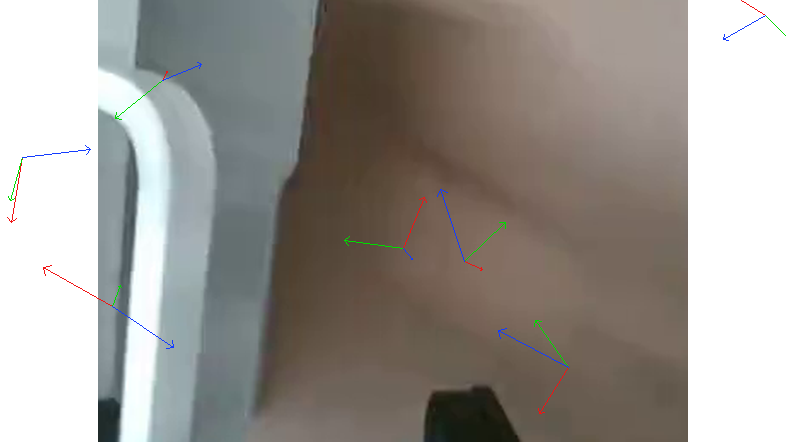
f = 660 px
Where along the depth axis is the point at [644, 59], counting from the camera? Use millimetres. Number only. 308
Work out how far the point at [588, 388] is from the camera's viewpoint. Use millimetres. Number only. 344
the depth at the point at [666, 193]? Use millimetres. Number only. 314
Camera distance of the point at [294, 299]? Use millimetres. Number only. 416
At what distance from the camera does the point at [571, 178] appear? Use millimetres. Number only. 331
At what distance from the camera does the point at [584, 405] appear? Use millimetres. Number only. 346
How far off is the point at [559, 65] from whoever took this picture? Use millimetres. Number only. 324
